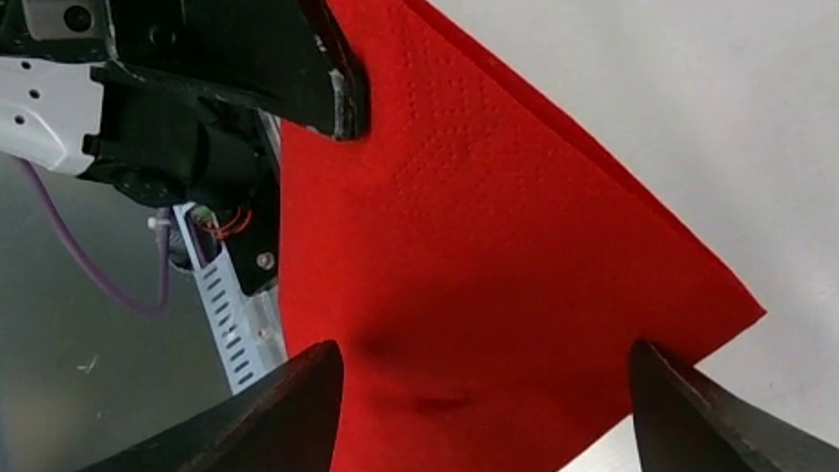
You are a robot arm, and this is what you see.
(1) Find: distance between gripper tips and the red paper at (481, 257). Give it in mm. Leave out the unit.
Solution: 25
